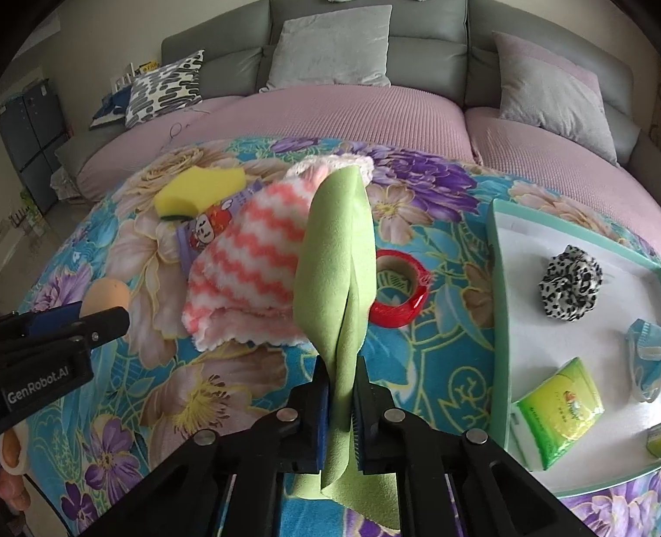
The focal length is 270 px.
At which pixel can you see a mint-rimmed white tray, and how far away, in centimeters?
(499, 291), 15.5 centimeters

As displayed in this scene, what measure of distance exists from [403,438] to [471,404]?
0.312 ft

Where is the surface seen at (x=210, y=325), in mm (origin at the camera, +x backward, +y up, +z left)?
(-169, -38, 84)

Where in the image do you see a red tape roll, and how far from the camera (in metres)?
[402, 286], 0.187 metres

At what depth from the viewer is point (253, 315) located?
0.16 metres

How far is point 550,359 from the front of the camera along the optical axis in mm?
131

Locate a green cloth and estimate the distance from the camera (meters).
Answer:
[334, 265], 0.097 meters

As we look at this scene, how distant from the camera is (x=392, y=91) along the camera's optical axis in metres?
0.58

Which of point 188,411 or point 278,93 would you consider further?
point 278,93

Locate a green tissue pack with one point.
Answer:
(558,415)

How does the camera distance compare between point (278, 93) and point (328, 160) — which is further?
point (278, 93)

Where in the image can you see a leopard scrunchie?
(569, 288)

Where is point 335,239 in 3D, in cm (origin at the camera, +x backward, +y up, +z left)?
(-9.9, 1.1, -0.2)

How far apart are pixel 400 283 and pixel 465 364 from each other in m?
0.07

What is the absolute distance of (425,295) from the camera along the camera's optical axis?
0.534 feet

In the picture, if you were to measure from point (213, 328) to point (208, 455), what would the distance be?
0.12 m

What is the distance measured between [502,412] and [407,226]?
0.552ft

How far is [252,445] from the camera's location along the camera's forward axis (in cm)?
5.9

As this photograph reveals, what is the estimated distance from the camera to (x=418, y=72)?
65.5 centimetres

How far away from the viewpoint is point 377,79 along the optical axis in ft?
2.03

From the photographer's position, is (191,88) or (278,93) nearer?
(278,93)

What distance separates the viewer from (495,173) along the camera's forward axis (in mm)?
294
